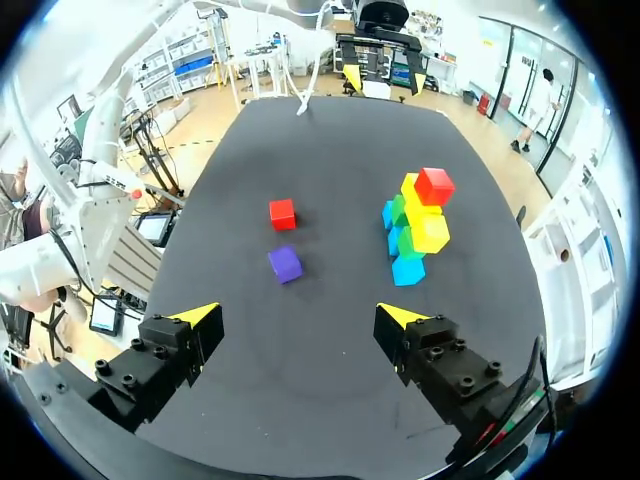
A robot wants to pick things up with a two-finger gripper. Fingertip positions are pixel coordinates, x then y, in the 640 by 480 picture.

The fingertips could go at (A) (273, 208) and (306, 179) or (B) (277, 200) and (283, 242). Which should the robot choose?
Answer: B

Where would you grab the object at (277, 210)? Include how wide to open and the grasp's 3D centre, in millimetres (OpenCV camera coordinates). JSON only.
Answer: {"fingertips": [[265, 222], [302, 216]], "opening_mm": 52, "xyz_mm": [-32, -19, 295]}

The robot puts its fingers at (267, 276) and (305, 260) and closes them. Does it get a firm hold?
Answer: Yes

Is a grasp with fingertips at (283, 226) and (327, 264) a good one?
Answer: No

